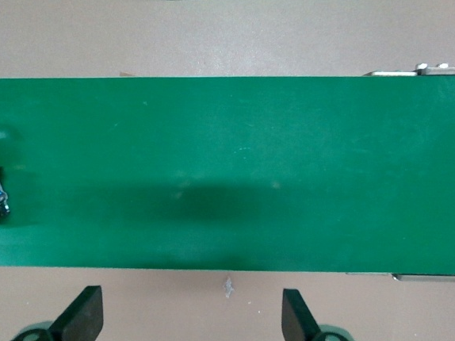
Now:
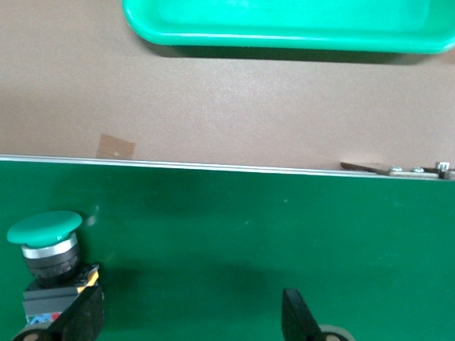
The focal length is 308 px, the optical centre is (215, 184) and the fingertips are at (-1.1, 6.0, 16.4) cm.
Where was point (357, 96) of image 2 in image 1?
[347, 23]
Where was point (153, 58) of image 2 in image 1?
[162, 1]
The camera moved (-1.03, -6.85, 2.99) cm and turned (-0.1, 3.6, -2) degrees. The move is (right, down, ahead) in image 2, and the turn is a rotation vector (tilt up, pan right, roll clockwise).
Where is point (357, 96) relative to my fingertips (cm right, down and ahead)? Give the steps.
Match in image 1: (347, 23)
Lens distortion: small
Corrected for the turn = (347, 23) rotated by (0.1, -3.6, 2) degrees = (330, 31)
Parallax in y = 31 - 96 = -65 px
Pixels from centre = 31 - 184 = -153 px
Depth = (focal length · move down - pixels from centre · move ahead) / parallax = (308 · (-6.85) - (-153) · 2.99) / (-65) = (-2109.8 - (-457.47)) / (-65) = -1652.33 / (-65) = 25.4 cm
Right of the camera ≈ 11.9 cm
Down from the camera ≈ -7.3 cm
Offset = (right, down, depth) - fingertips = (11.9, -7.3, 25.4) - (-1.1, 6.0, 16.4) = (13.0, -13.3, 9.0) cm
Is that point where the fingertips would close? no
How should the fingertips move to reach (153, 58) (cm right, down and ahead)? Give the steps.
Match in image 1: (162, 1)
Lens distortion: small
Corrected for the turn = (162, 1) rotated by (0.1, -3.6, 2) degrees = (148, -4)
Parallax in y = -4 - 58 = -62 px
Pixels from centre = -4 - 184 = -188 px
Depth = (focal length · move down - pixels from centre · move ahead) / parallax = (308 · (-6.85) - (-188) · 2.99) / (-62) = (-2109.8 - (-562.12)) / (-62) = -1547.68 / (-62) = 25.0 cm
Right of the camera = (x - centre x) · depth / focal length = (153 - 215) · 25.0 / 308 = -5.0 cm
Down from the camera = (y - centre y) · depth / focal length = (58 - 184) · 25.0 / 308 = -10.2 cm
Offset = (right, down, depth) - fingertips = (-5.0, -10.2, 25.0) - (-1.1, 6.0, 16.4) = (-3.9, -16.2, 8.6) cm
Is that point where the fingertips would close? no
